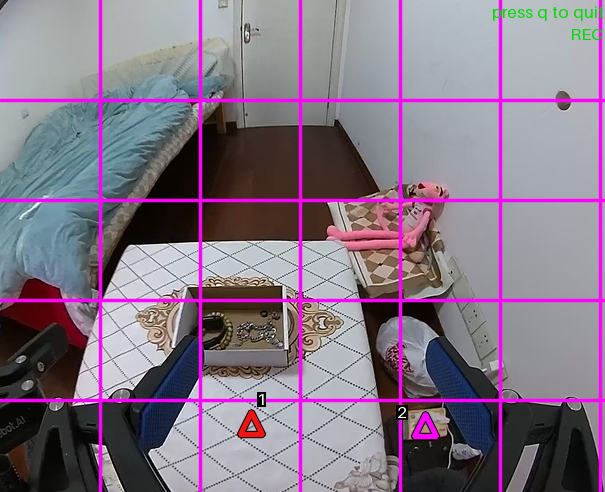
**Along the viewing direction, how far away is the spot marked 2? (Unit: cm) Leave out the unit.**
59.5

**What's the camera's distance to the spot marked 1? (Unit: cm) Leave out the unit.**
34.1

